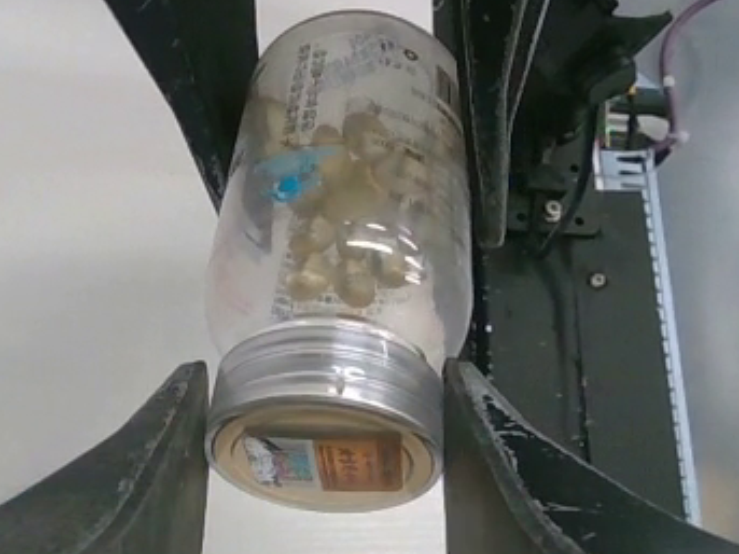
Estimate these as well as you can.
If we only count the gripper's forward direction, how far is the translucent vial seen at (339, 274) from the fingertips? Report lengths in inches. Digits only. 0.4
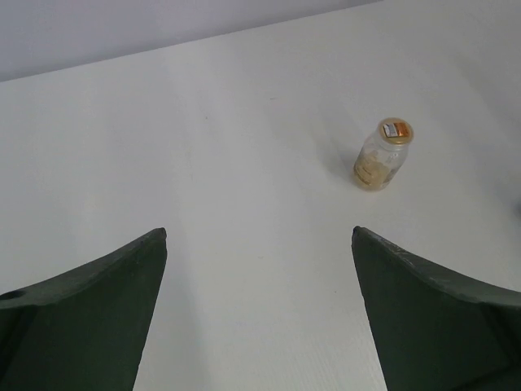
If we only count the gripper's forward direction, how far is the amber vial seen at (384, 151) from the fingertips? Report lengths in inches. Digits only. 7.0
